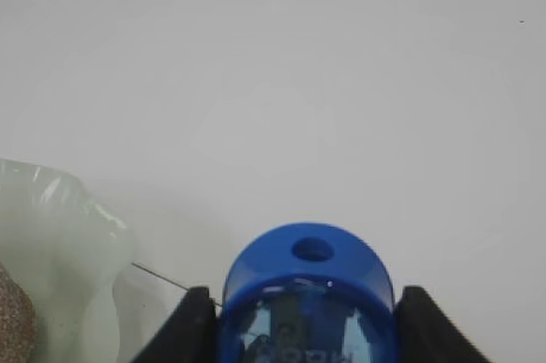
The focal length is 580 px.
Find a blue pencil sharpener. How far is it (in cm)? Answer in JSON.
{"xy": [308, 330], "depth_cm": 10.5}
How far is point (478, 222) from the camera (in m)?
0.38
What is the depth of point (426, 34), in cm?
59.2
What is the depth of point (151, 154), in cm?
44.5
